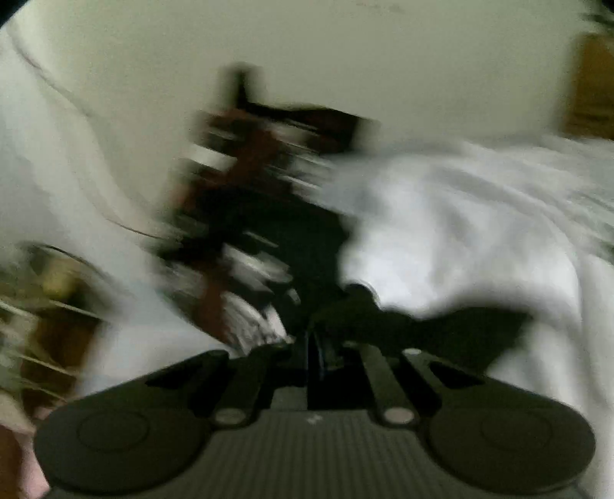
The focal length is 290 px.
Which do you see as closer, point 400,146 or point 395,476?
point 395,476

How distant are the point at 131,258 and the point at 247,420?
56.5 cm

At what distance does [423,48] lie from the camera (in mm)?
304

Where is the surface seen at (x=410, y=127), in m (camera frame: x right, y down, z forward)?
(0.150, -0.206, 0.397)

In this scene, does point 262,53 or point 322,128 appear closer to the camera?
point 262,53

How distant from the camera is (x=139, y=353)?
23.5 centimetres

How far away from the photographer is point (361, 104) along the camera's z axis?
378mm

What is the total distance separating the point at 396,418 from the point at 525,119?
1.747ft

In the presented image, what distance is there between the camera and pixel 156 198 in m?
0.48

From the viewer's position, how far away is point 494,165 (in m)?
0.30

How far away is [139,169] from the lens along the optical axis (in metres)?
0.44

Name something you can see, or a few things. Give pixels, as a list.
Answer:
- striped dark garment (246, 215)
- white sheet (461, 230)

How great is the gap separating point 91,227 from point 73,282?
0.11 m

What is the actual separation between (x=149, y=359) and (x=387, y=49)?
47.6 centimetres

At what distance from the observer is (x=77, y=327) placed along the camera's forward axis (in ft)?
1.26

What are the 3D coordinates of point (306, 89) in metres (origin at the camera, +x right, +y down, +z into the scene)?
(-0.011, -0.246, 0.364)

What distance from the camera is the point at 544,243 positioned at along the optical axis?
191 mm
